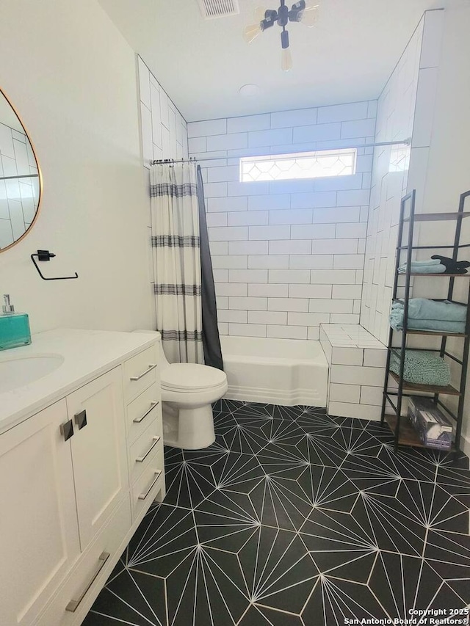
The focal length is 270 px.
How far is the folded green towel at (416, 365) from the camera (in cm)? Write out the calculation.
Edge pixels: (389, 365), (450, 370)
Physical size ≈ 38.1 cm
Apparent size = √((450 − 389)² + (370 − 365)²) = 61 px
Depth = focal length × physical size ÷ apparent size = 270 × 38.1 ÷ 61 = 168.6 cm
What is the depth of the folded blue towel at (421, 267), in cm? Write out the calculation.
Edge pixels: (398, 268), (445, 266)
Physical size ≈ 27.6 cm
Apparent size = √((445 − 398)² + (268 − 266)²) = 47 px
Depth = focal length × physical size ÷ apparent size = 270 × 27.6 ÷ 47 = 158.6 cm
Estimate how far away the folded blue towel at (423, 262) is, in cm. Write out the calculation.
Edge pixels: (411, 263), (439, 261)
Physical size ≈ 17.0 cm
Apparent size = √((439 − 411)² + (263 − 261)²) = 28 px
Depth = focal length × physical size ÷ apparent size = 270 × 17.0 ÷ 28 = 163.9 cm
